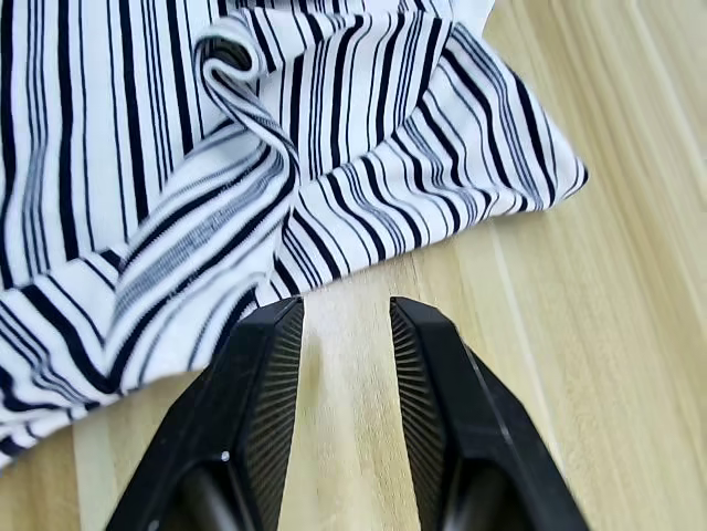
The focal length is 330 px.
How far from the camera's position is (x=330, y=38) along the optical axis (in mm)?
141

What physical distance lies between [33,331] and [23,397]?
1.9 cm

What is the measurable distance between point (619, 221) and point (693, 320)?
0.081m

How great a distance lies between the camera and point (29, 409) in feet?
0.307

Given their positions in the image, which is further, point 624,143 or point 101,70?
point 624,143

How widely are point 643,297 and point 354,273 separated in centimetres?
18.3

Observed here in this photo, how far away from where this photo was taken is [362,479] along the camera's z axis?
0.413ft

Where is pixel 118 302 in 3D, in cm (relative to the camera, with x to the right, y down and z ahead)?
(-7.3, 0.5, 10.5)

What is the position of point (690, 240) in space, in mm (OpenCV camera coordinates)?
(237, -31, 231)

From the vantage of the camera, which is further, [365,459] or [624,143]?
[624,143]

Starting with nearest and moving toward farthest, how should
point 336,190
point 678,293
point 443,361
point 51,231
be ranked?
point 443,361 < point 51,231 < point 336,190 < point 678,293

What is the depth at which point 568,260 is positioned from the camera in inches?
7.33

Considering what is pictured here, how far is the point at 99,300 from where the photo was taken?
105 mm

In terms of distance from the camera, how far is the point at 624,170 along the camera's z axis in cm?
22.2

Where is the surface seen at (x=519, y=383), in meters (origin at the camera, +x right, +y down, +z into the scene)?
(0.078, 0.046, 0.156)

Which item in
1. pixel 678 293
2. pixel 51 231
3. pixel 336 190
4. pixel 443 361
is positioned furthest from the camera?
pixel 678 293

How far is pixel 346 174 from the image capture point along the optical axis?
146 mm

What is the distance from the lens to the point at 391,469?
0.130m

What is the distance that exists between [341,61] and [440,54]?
0.172 feet

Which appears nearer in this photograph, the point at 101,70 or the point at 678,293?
the point at 101,70

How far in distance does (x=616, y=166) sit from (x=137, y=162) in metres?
0.273

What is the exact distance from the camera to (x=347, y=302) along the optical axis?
13.8 cm

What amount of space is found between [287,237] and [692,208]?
29.7cm
